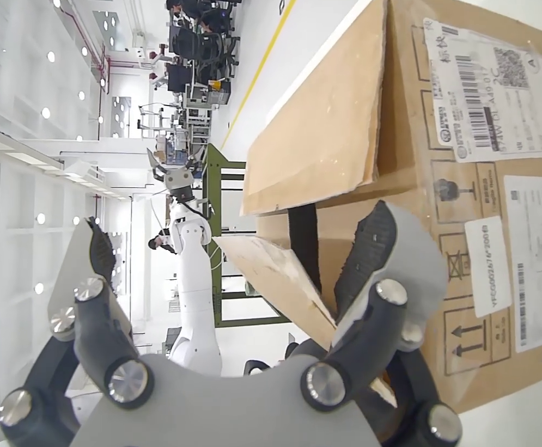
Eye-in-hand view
the spot at x=128, y=272/the spot at x=146, y=390 closer to camera = The spot at x=146, y=390.
the spot at x=183, y=389/the spot at x=443, y=265 closer to camera = The spot at x=183, y=389.
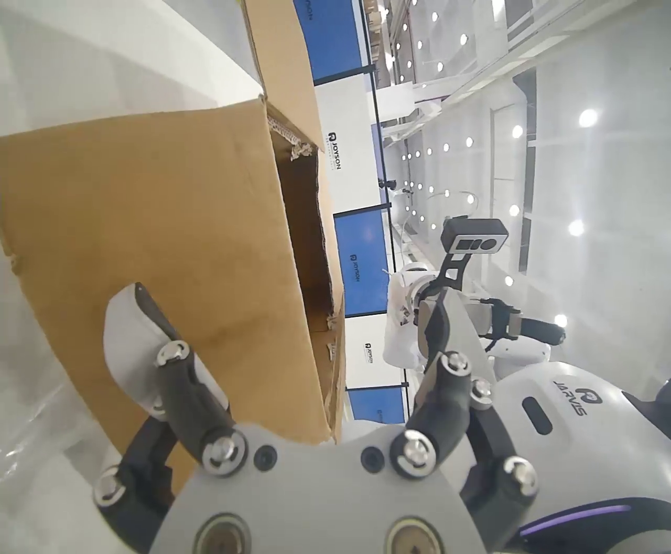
the spot at x=176, y=54/the spot at x=136, y=95 closer to camera = The spot at x=136, y=95.
the spot at x=153, y=185/the spot at x=364, y=17 closer to camera = The spot at x=153, y=185.
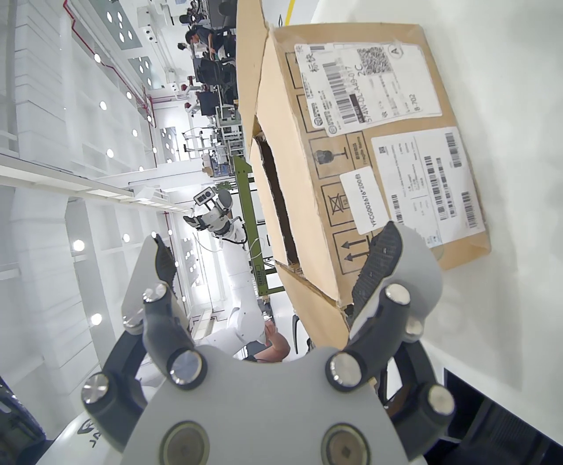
the spot at x=351, y=438/the spot at x=110, y=132 closer to camera = The spot at x=351, y=438.
the spot at x=74, y=380/the spot at x=376, y=171 closer to camera = The spot at x=376, y=171.
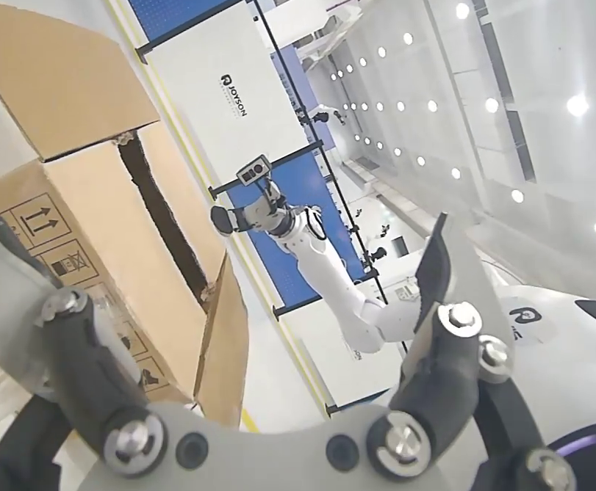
the spot at x=98, y=37/the spot at x=142, y=125 closer to camera = The spot at x=98, y=37.
the spot at x=565, y=182/the spot at x=429, y=354 closer to camera = The spot at x=429, y=354.
